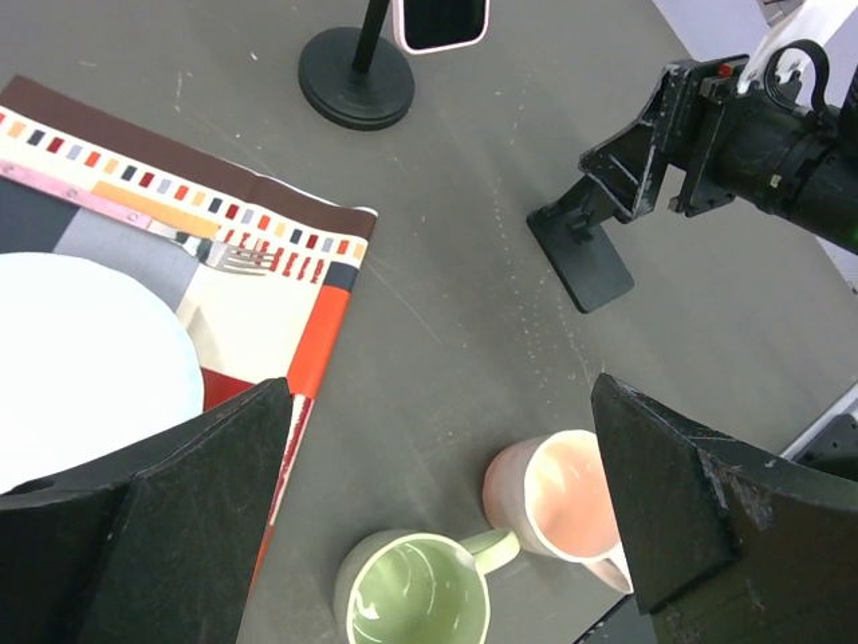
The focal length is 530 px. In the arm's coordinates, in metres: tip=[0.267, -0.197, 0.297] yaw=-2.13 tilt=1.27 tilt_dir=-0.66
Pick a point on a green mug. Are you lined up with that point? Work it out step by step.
Green mug: pixel (409, 586)
Spot straight below the gripper: (335, 478)
Offset right in the image ≈ 0.059 m
Offset up in the image ≈ -0.075 m
Image right, in the arm's axes = (cos(yaw), sin(yaw)) = (cos(-2.13), sin(-2.13)) = (-0.531, -0.848)
Image up, in the arm's axes = (-sin(yaw), cos(yaw)) = (0.848, -0.531)
Move = offset right · image right + offset up · image up = 0.059 · (-0.531, -0.848) + (-0.075) · (0.848, -0.531) = (-0.095, -0.010) m
Goal = tip + move = (0.267, -0.197) + (-0.095, -0.010) = (0.172, -0.207) m
Distance to move = √((-0.095)² + (-0.010)²) = 0.096 m
Lined up (within 0.02 m)? 0.096 ≥ 0.02, so no
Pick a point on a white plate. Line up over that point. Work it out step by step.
White plate: pixel (99, 368)
Spot straight below the gripper: (335, 478)
Offset right in the image ≈ -0.168 m
Offset up in the image ≈ 0.066 m
Image right, in the arm's axes = (cos(yaw), sin(yaw)) = (cos(-2.13), sin(-2.13)) = (-0.531, -0.848)
Image up, in the arm's axes = (-sin(yaw), cos(yaw)) = (0.848, -0.531)
Move = offset right · image right + offset up · image up = -0.168 · (-0.531, -0.848) + 0.066 · (0.848, -0.531) = (0.145, 0.107) m
Goal = tip + move = (0.267, -0.197) + (0.145, 0.107) = (0.412, -0.090) m
Distance to move = √(0.145² + 0.107²) = 0.180 m
Already lined up (within 0.02 m)? 0.180 ≥ 0.02, so no
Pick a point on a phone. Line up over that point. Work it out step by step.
Phone: pixel (426, 26)
Spot straight below the gripper: (335, 478)
Offset right in the image ≈ 0.026 m
Offset up in the image ≈ 0.291 m
Image right, in the arm's axes = (cos(yaw), sin(yaw)) = (cos(-2.13), sin(-2.13)) = (-0.531, -0.848)
Image up, in the arm's axes = (-sin(yaw), cos(yaw)) = (0.848, -0.531)
Move = offset right · image right + offset up · image up = 0.026 · (-0.531, -0.848) + 0.291 · (0.848, -0.531) = (0.233, -0.177) m
Goal = tip + move = (0.267, -0.197) + (0.233, -0.177) = (0.500, -0.374) m
Distance to move = √(0.233² + (-0.177)²) = 0.293 m
Already lined up (within 0.02 m)? 0.293 ≥ 0.02, so no
